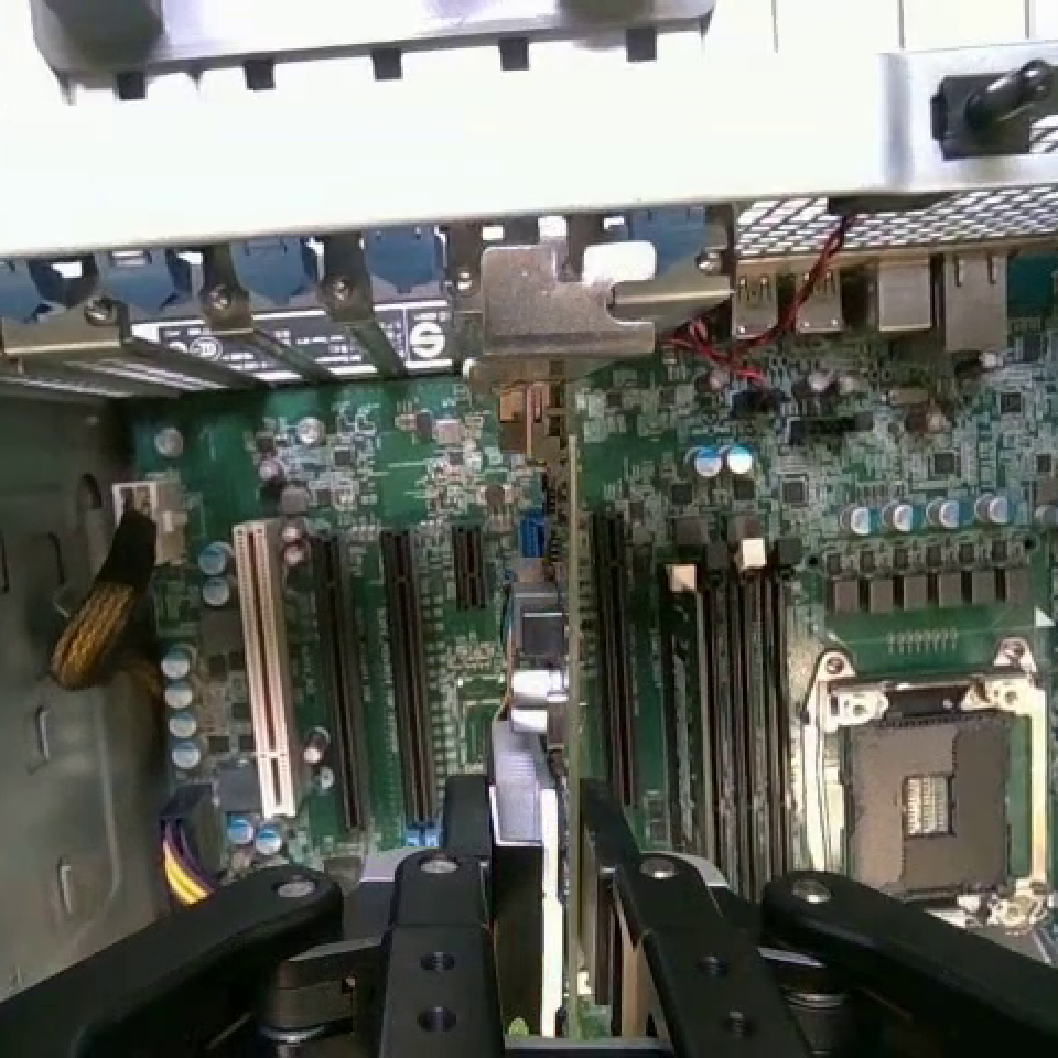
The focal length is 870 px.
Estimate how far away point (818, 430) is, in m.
0.247
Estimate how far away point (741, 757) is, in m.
0.262
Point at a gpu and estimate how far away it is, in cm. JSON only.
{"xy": [538, 651], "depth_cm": 14.8}
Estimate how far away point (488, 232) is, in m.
0.140
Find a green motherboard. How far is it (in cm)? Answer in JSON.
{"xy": [358, 450], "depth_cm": 25.5}
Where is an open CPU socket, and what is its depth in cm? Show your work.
Location: (926, 799)
Endpoints: (796, 783), (1048, 783)
Apparent size = 1048 - 796 = 252 px
True size: about 7.9 cm
Distance from the camera = focal length * true size / apparent size = 870 * 7.9 / 252 = 27.3 cm
